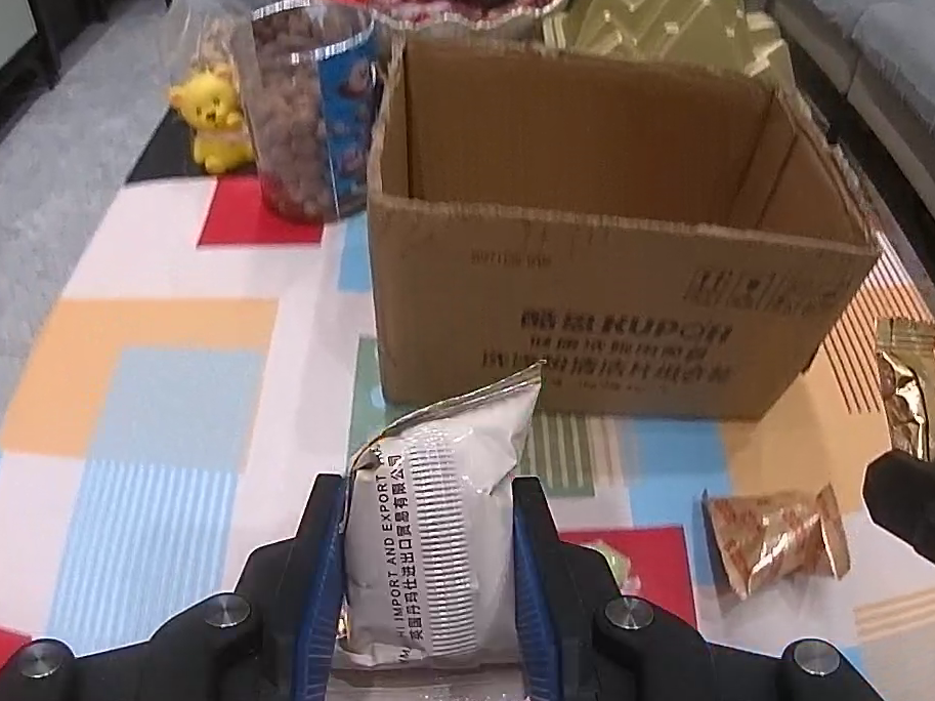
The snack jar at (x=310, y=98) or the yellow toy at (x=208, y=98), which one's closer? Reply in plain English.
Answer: The snack jar is closer.
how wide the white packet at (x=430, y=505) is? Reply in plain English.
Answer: Somewhere near 2.7 cm.
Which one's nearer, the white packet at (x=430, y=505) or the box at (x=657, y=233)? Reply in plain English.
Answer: The white packet is closer.
